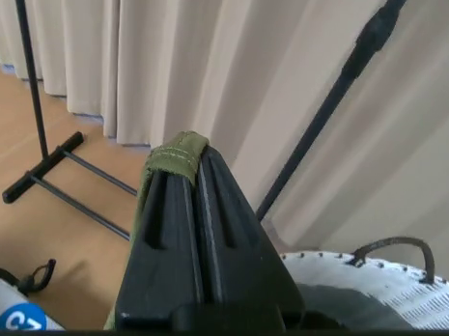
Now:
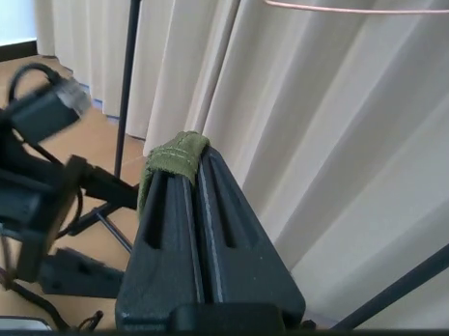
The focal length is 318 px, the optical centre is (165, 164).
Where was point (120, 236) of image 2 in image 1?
[59, 192]
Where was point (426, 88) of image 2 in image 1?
out of view
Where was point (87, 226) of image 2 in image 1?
[23, 191]
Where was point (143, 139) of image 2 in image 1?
[64, 96]
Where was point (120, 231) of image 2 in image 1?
[58, 187]
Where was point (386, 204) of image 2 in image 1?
[287, 103]
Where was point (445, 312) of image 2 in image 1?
[344, 184]
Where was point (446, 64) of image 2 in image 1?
out of view
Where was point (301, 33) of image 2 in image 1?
out of view
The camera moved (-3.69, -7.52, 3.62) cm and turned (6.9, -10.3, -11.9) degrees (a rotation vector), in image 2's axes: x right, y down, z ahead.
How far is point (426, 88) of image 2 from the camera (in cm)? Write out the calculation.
Match in image 1: out of view, so can't triangulate
Depth ≈ 58.6 cm
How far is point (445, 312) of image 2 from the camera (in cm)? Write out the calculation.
Match in image 1: (344, 184)
Lens distortion: small
Without the rotation = (344, 184) rotated by (-6.9, 10.3, 11.9) degrees = (420, 277)
Disparity in y = 277 - 312 = -35 px
Pixels from centre = 277 - 164 = 113 px
Depth = (focal length · move down - pixels from centre · move ahead) / disparity = (318 · (-7.52) - 113 · 3.62) / (-35) = (-2391.36 - 409.06) / (-35) = -2800.42 / (-35) = 80.0 cm
